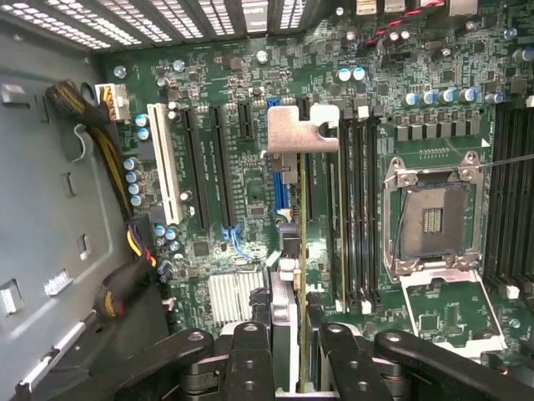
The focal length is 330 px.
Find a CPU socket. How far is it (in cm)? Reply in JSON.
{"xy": [432, 218], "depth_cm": 25.2}
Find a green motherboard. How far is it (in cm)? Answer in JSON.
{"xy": [251, 192], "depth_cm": 24.9}
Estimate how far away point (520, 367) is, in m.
0.294
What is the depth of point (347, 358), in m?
0.086
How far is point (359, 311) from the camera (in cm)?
26.1
